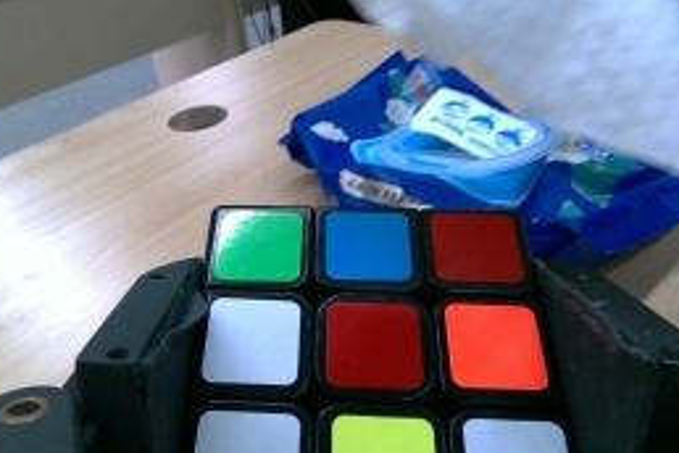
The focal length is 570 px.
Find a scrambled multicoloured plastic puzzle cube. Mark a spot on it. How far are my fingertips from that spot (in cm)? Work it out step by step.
Where the fingertips would meet: pixel (358, 302), depth ≈ 11.2 cm
Scrambled multicoloured plastic puzzle cube: pixel (380, 385), depth ≈ 9.0 cm
Forward = object depth − fingertip depth = 9.0 − 11.2 = -2.2 cm
Right of the fingertips ≈ 0.2 cm
Down from the fingertips ≈ 1.3 cm
Total distance = √(forward² + right² + down²) = √((-2.2)² + 0.2² + 1.3²) = 2.6 cm
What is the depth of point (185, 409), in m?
0.089
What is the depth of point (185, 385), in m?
0.090
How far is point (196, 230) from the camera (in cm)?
34.1
